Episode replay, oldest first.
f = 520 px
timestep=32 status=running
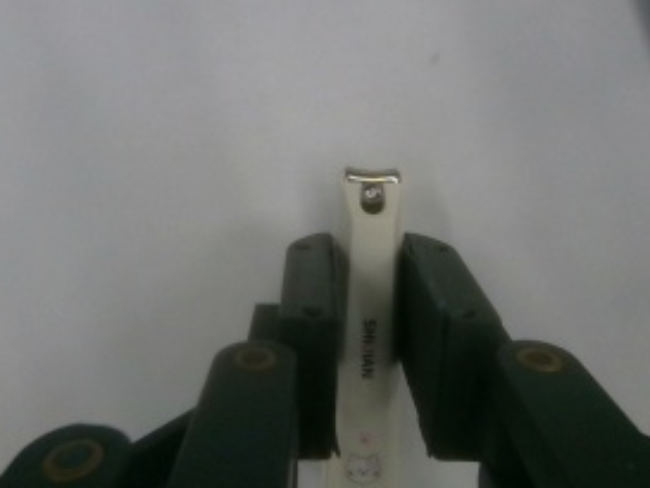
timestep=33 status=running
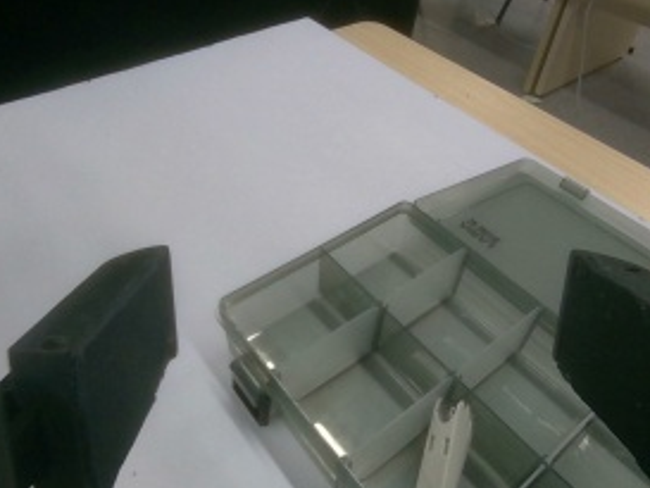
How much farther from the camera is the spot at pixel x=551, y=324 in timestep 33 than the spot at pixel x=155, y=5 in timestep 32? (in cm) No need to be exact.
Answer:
13 centimetres
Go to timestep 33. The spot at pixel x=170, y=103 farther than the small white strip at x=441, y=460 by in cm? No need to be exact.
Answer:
22 centimetres
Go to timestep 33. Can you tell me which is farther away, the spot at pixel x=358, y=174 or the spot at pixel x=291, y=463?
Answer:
the spot at pixel x=358, y=174
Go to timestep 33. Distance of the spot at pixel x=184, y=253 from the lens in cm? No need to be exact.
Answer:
32 centimetres
